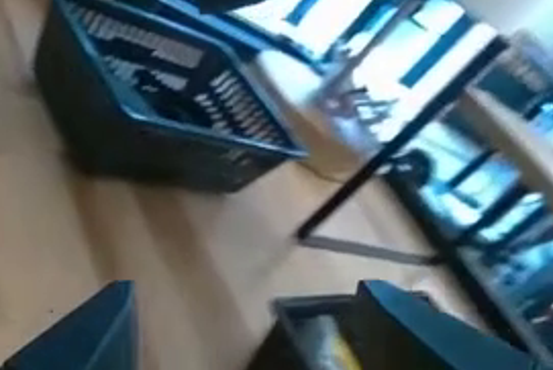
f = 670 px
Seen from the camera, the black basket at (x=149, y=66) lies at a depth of 0.44 metres.
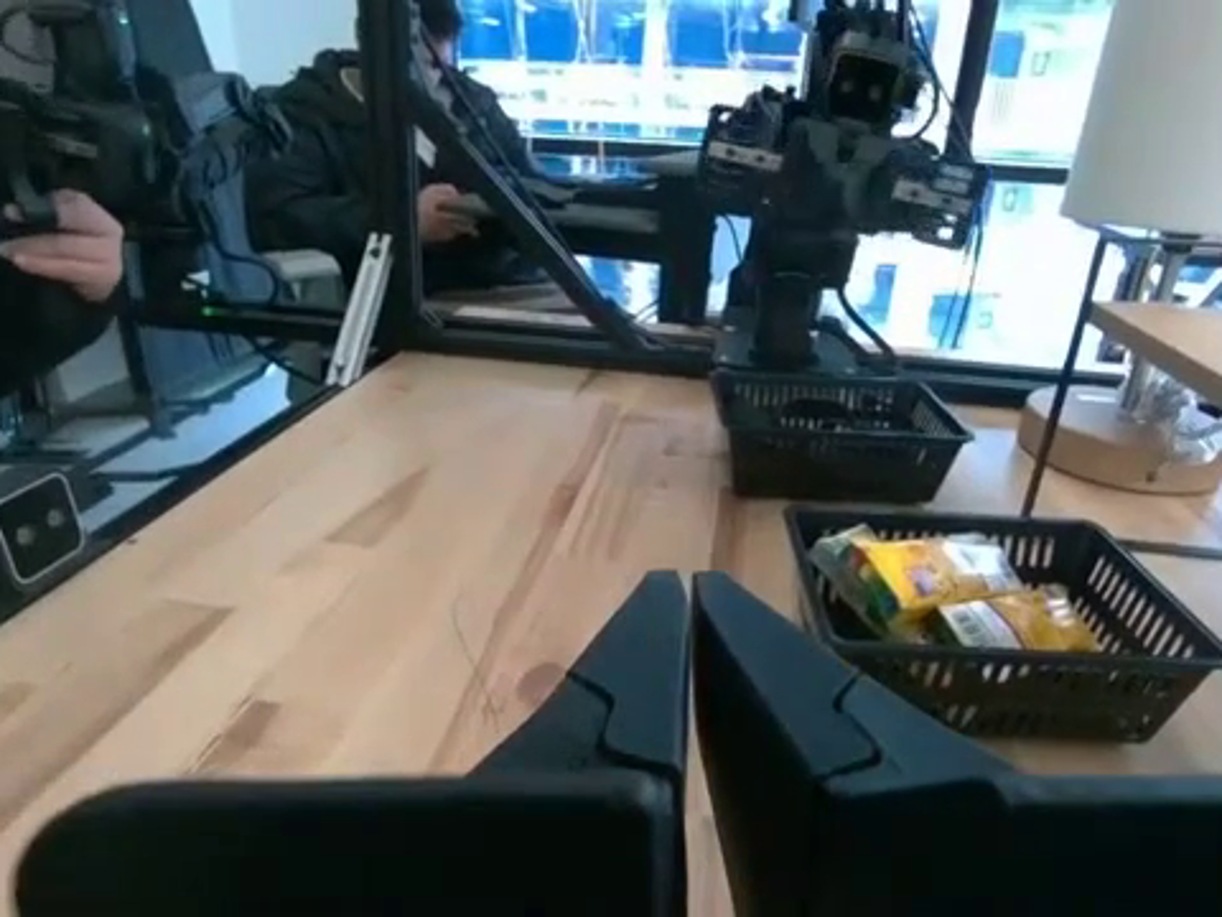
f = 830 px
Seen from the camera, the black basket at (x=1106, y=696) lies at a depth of 0.32 metres.
